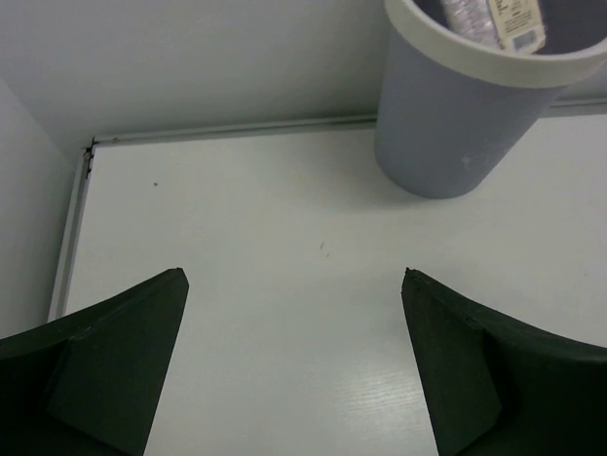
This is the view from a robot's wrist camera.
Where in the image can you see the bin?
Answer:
column 450, row 123
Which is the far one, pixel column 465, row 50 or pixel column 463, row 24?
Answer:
Pixel column 463, row 24.
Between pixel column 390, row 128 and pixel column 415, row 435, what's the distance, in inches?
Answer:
About 15.5 in.
